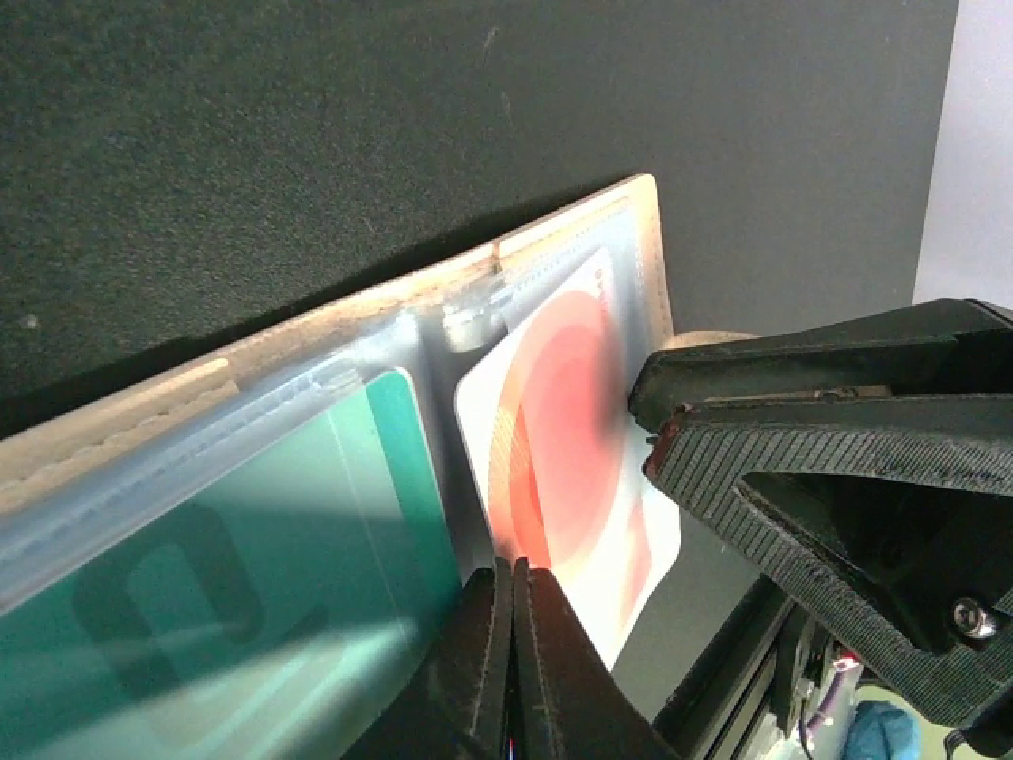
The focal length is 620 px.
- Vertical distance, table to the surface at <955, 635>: 6.9 centimeters
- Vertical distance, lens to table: 6.6 centimeters
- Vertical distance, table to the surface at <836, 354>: 4.1 centimeters
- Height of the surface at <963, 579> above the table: 6.9 centimeters
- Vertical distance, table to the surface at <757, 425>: 3.6 centimeters
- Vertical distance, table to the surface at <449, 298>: 0.0 centimeters
